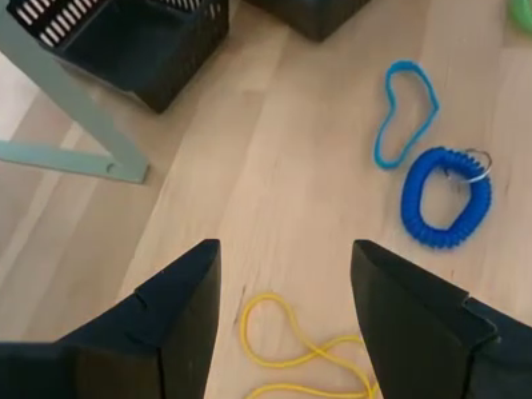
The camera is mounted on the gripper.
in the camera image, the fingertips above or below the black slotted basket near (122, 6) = below
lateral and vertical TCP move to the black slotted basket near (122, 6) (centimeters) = 12 left; 7 up
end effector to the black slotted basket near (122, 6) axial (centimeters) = 30
